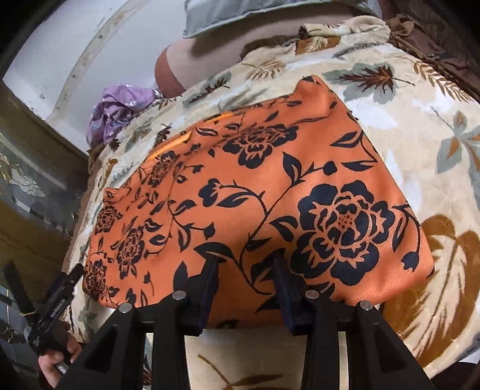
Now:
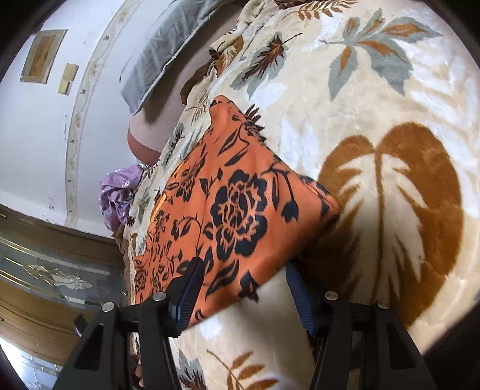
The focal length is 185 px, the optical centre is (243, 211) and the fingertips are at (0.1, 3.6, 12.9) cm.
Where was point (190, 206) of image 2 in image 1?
[253, 177]
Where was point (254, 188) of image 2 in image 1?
[381, 217]
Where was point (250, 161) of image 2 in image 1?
[376, 182]
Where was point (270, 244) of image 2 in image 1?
[378, 284]
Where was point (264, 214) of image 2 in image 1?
[379, 247]
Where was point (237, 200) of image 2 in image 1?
[352, 215]
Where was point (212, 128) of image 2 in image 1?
[298, 102]
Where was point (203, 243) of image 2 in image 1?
[270, 238]
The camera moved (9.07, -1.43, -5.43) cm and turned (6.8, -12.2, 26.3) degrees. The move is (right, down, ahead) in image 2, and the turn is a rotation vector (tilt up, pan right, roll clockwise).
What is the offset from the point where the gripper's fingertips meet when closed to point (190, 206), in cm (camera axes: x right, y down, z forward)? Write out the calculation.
In image 1: (253, 177)
Lens distortion: small
Without the rotation = (253, 177) rotated by (-6.8, 12.2, -26.3) degrees = (280, 188)
Disparity in x = 280 - 190 = 90 px
Pixels from centre = 280 - 243 = 37 px
Depth = (focal length × move right - pixels from centre × move ahead) / disparity = (185 × 9.07 - 37 × (-5.43)) / 90 = (1677.95 - (-200.91)) / 90 = 1878.86 / 90 = 20.9 cm
Right of the camera ≈ -6.2 cm
Down from the camera ≈ -0.5 cm
From the fingertips = (right, down, depth) - fingertips = (-6.2, -0.5, 20.9) - (0.1, 3.6, 12.9) = (-6.3, -4.1, 8.0) cm
If I closed now, would that point be between the fingertips? no
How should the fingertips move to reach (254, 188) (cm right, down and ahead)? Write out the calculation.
In image 1: (381, 217)
Lens distortion: too large to triangulate
Depth by eye ≈ 12.8 cm
Right of the camera = (x - centre x) × depth / focal length = (254 - 243) × 12.8 / 185 = 0.8 cm
Down from the camera = (y - centre y) × depth / focal length = (188 - 211) × 12.8 / 185 = -1.6 cm
From the fingertips = (right, down, depth) - fingertips = (0.8, -1.6, 12.8) - (0.1, 3.6, 12.9) = (0.7, -5.2, -0.1) cm
If I closed now, would that point be between the fingertips? no
